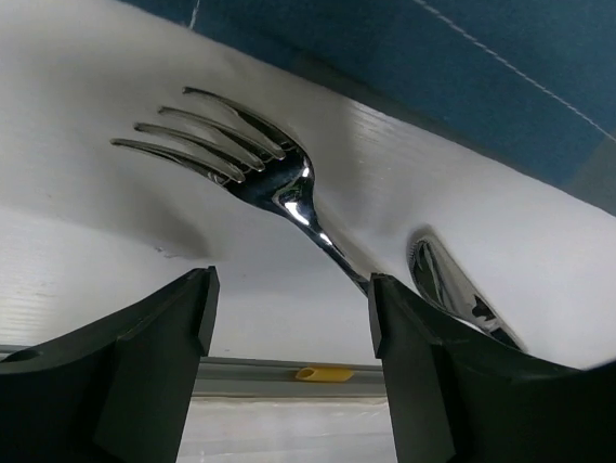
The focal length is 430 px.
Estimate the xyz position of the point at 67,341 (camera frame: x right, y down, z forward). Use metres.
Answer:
(-0.049, 0.022, 0.085)

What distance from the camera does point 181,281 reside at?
13.3cm

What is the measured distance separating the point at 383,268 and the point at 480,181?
5.4cm

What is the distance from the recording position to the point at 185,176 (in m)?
0.12

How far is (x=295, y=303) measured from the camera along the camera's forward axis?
0.19m

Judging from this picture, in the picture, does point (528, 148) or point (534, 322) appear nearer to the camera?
point (528, 148)

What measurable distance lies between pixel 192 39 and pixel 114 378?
7.1cm

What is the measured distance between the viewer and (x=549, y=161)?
0.455 ft

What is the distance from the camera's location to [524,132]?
0.414ft

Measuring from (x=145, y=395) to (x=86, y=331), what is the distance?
20 millimetres

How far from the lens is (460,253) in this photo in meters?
0.18

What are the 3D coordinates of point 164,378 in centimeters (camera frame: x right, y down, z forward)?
(-3.7, 3.7, 10.7)

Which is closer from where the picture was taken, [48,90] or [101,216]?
[48,90]

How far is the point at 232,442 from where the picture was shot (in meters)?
0.34

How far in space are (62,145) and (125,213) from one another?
0.03m

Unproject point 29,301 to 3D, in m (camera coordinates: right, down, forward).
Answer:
(-0.103, 0.026, 0.156)

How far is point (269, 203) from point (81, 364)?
0.240 ft

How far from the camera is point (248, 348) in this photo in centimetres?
22.1

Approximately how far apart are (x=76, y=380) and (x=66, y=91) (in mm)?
64

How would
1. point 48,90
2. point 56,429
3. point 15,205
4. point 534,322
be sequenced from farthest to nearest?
point 534,322
point 15,205
point 48,90
point 56,429

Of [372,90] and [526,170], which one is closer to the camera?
[372,90]

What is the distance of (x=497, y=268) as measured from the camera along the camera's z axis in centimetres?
19.6

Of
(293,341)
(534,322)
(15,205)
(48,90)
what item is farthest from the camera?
(534,322)
